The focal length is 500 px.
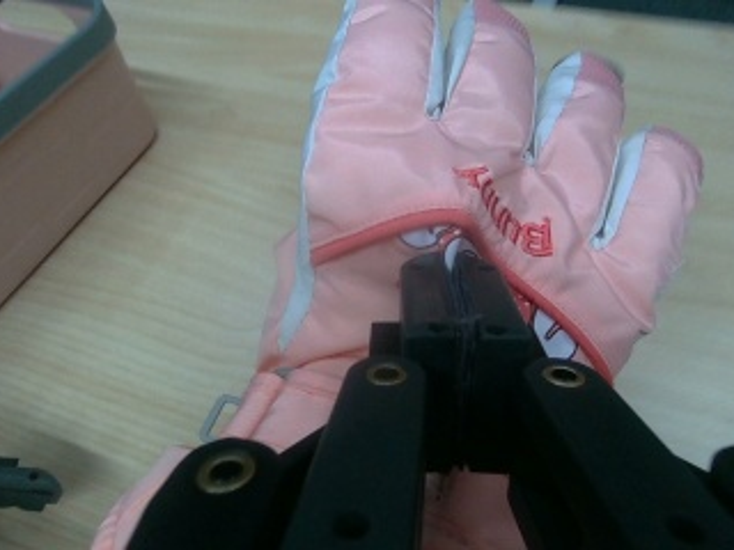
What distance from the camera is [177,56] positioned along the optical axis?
1.364 ft

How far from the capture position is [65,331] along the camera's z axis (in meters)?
0.278

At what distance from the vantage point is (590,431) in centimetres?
5.8

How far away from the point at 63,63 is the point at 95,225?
95mm

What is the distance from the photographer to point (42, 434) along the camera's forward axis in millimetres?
246

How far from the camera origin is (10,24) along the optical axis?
35.9 cm

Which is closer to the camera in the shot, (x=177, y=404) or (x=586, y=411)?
(x=586, y=411)

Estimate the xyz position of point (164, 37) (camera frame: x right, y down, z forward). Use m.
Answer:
(-0.173, -0.203, 0.434)

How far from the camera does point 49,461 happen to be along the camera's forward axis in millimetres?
238

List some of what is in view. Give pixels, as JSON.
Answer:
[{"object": "glove", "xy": [427, 150]}]

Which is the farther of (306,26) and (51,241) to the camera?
(306,26)

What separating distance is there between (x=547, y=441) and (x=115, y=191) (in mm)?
338

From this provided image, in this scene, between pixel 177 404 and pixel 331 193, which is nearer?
pixel 331 193

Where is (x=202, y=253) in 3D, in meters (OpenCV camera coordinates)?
(-0.095, -0.013, 0.297)

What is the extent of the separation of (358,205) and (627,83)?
1.046 ft

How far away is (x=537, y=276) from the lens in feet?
0.373

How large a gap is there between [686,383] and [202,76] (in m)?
0.386

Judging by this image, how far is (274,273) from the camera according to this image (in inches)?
11.13
